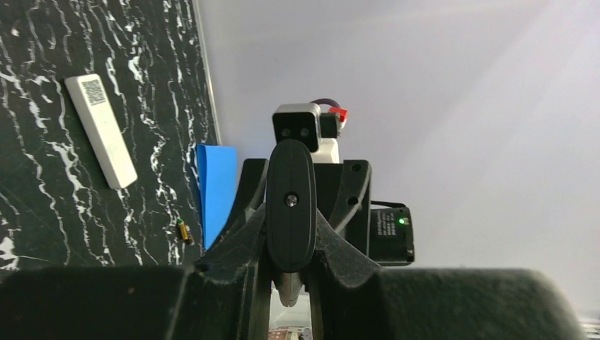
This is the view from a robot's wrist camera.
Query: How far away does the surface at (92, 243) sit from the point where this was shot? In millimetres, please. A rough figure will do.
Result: roughly 386 mm
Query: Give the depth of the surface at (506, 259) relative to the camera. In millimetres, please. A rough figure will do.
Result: roughly 756 mm
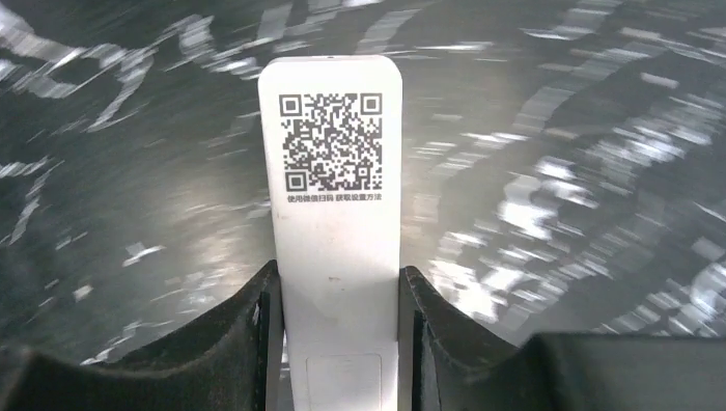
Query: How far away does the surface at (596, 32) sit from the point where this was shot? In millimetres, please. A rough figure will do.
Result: roughly 232 mm
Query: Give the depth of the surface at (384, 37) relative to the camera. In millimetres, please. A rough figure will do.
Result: roughly 220 mm
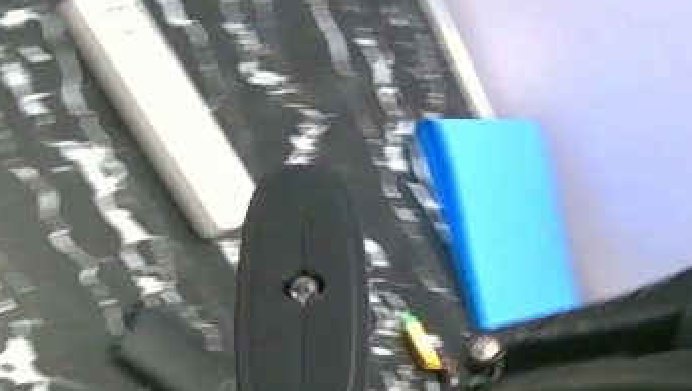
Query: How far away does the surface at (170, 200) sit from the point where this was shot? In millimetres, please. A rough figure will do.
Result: roughly 490 mm
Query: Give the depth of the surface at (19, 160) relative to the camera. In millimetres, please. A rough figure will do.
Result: roughly 426 mm
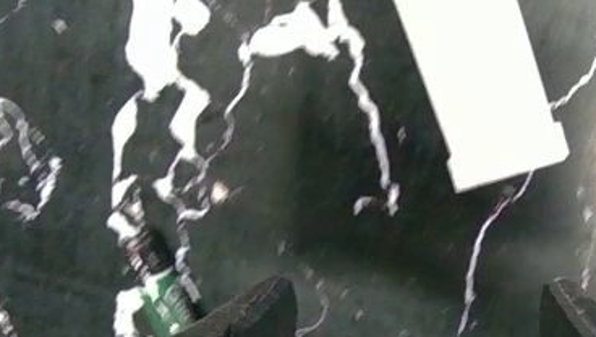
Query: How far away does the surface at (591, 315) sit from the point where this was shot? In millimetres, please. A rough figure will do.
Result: roughly 111 mm
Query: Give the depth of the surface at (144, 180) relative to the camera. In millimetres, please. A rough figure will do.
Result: roughly 186 mm
